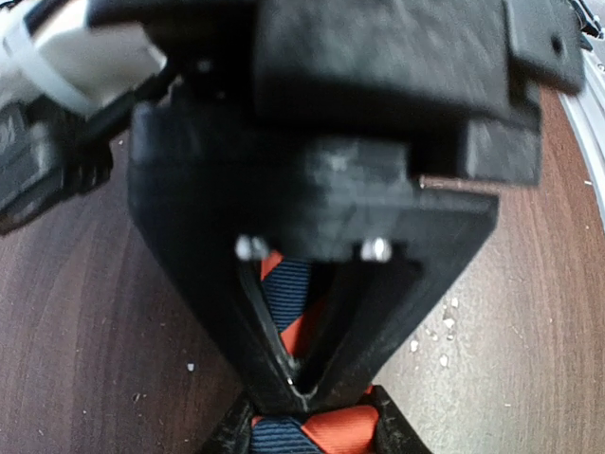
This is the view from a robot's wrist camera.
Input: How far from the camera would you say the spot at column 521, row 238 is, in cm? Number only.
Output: 12.3
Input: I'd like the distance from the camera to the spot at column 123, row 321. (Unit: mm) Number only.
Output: 116
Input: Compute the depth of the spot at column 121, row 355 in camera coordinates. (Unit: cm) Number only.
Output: 11.0
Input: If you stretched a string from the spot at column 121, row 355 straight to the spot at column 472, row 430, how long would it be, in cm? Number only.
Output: 14.2
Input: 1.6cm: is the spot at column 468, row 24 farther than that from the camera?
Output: yep
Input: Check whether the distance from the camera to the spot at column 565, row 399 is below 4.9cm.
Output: nope
